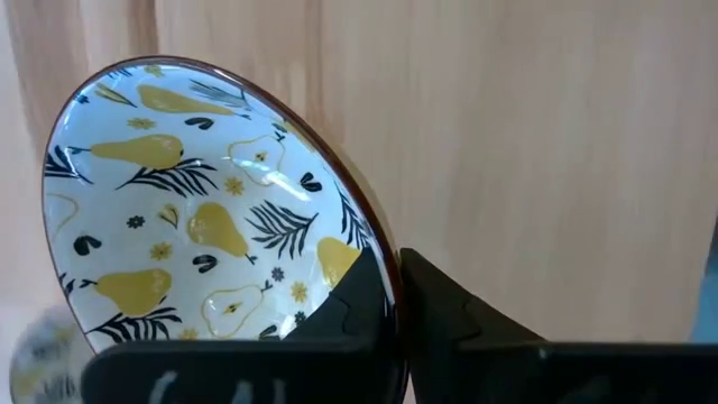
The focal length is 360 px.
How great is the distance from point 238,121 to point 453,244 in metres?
0.122

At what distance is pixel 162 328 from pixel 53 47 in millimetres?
195

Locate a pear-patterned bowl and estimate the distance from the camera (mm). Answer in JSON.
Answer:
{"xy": [202, 213], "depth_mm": 139}

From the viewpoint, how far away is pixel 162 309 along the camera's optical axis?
13.9cm

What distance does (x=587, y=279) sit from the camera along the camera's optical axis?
0.635 ft

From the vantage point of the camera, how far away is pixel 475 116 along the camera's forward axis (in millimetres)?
174

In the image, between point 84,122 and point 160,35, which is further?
point 160,35

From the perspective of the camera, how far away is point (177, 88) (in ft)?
0.356

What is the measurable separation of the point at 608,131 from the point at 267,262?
172 mm

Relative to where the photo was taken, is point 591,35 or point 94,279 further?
point 591,35

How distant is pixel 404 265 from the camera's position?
0.093m

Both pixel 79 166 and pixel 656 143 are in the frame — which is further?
pixel 656 143

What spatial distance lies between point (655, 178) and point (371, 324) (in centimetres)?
19.9

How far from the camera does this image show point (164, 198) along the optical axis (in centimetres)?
13.6

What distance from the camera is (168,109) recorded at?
11.6 centimetres

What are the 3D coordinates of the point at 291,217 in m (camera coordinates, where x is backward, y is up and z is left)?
(-0.133, -0.004, 0.026)

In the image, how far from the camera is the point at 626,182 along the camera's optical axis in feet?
0.610

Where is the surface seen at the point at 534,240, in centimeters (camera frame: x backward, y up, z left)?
(-18.8, -1.8, -9.0)
